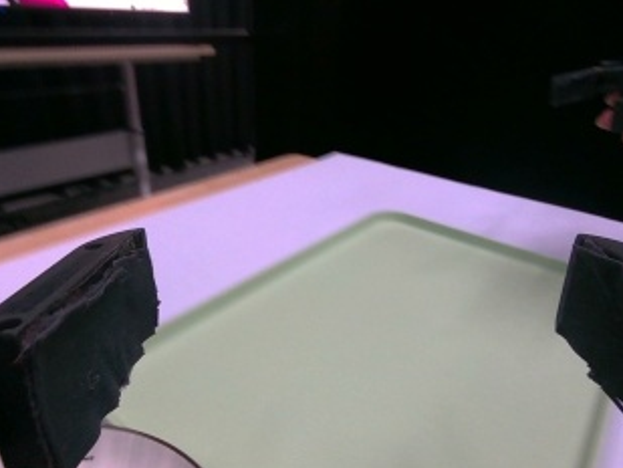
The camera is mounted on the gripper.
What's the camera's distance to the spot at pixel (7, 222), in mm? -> 1963 millimeters, roughly.
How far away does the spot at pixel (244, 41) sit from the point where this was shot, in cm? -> Depth: 151.0 centimeters.
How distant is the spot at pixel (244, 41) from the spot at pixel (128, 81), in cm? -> roughly 53.2 centimeters
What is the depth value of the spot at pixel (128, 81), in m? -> The camera is 1.710 meters from the spot at pixel (128, 81).
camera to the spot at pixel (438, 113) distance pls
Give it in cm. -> Approximately 103.1 centimeters.
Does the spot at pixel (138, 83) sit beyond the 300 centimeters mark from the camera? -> No.
